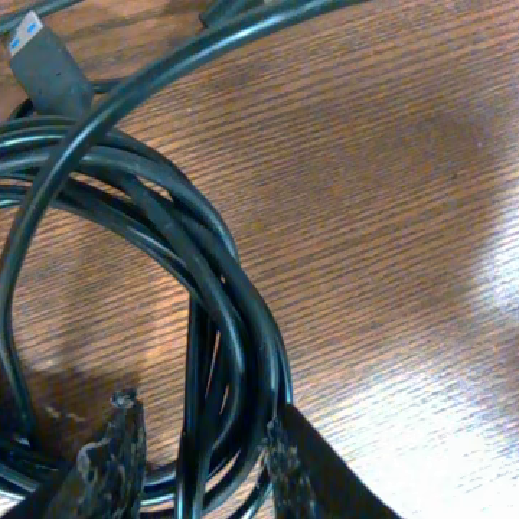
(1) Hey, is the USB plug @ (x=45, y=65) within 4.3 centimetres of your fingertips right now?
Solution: No.
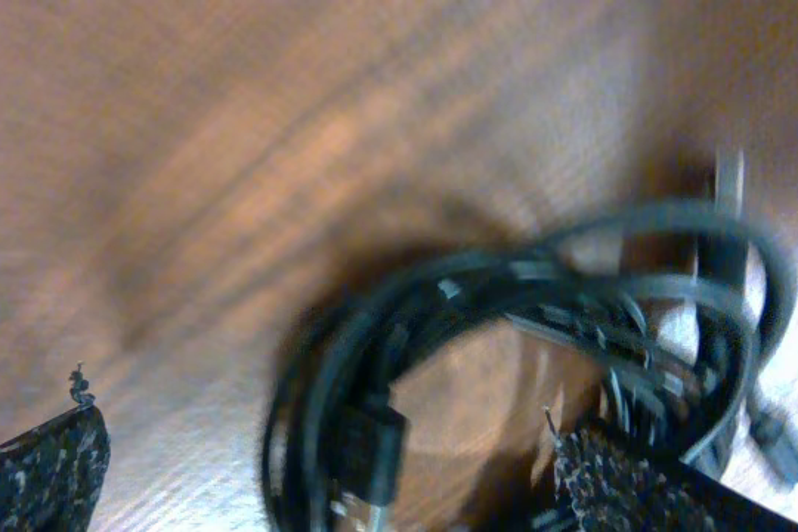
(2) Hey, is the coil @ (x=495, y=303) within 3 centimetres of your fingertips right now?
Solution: No.
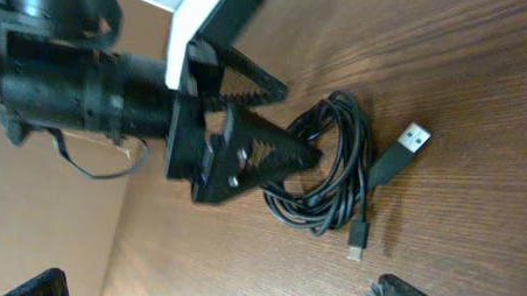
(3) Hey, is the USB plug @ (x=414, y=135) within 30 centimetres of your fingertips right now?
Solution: Yes.
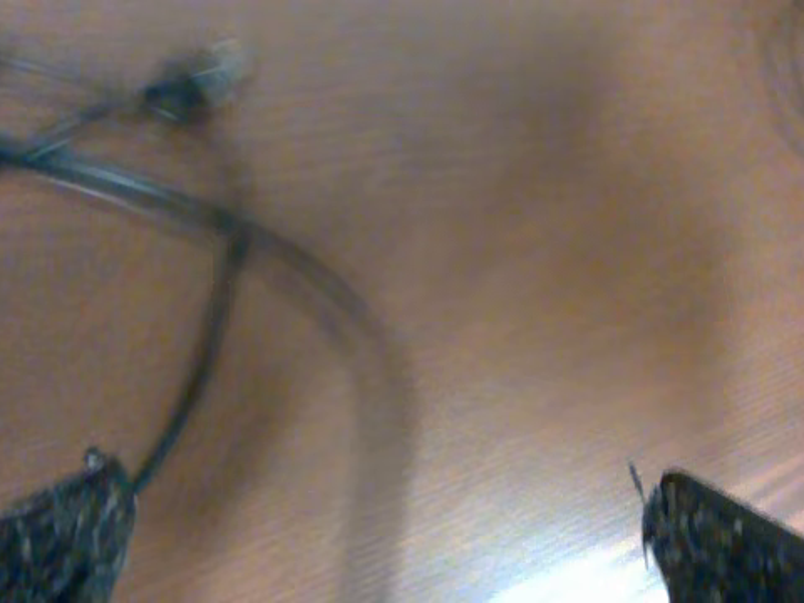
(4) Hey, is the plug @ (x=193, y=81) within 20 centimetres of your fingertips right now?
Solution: Yes.
